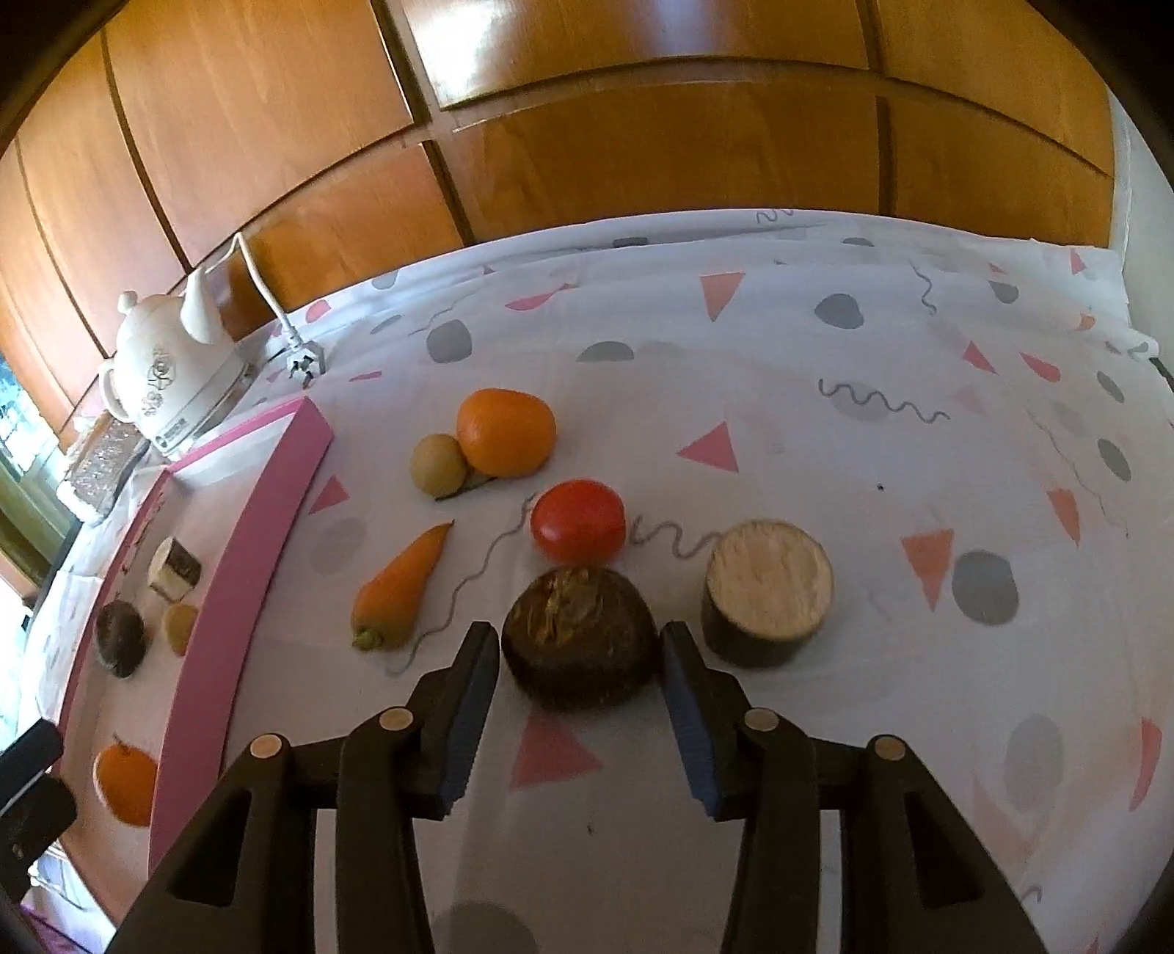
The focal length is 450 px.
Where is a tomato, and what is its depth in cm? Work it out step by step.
Position in the image: (579, 519)
Edges: (529, 527), (626, 518)
Apparent span = √((626 - 529)² + (527 - 518)²) = 97 px
Physical span ≈ 3.1 cm
Depth = focal length · physical span / apparent span = 450 · 3.1 / 97 = 14.4 cm
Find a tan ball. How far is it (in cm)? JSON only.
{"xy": [439, 464], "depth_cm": 17.5}
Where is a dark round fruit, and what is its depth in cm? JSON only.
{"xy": [579, 634], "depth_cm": 10.4}
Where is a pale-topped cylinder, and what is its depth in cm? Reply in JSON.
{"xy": [767, 591], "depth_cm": 10.3}
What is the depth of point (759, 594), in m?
0.103
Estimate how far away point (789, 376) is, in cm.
18.8
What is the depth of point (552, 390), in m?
0.215
